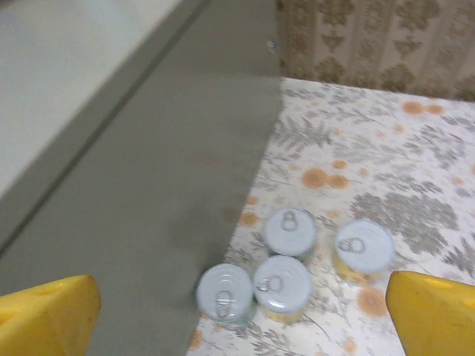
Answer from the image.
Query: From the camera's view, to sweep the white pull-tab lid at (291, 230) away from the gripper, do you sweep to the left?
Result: no
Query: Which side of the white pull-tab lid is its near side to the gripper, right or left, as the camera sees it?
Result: left
